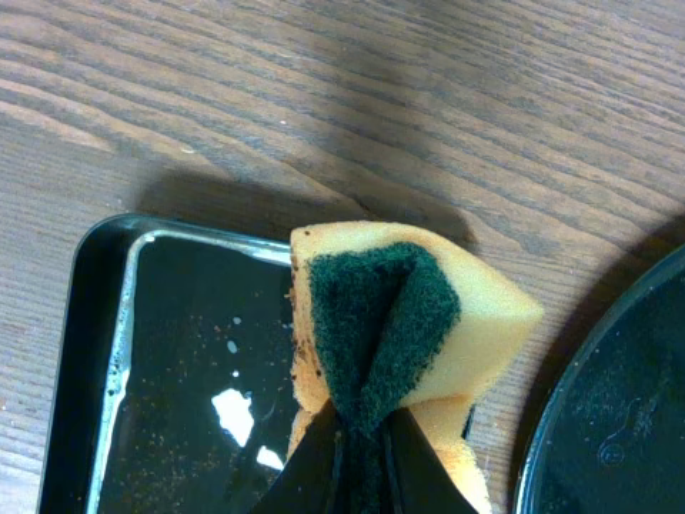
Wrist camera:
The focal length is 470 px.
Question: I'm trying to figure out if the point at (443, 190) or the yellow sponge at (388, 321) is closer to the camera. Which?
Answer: yellow sponge at (388, 321)

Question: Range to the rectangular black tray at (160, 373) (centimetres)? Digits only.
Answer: 24.5

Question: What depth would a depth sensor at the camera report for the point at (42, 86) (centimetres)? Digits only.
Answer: 23.4

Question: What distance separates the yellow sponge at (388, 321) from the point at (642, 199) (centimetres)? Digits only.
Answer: 22.7

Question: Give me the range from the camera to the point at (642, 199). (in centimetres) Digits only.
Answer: 24.9

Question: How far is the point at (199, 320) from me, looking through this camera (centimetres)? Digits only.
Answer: 24.4

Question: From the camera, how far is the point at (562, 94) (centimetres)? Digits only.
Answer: 24.3

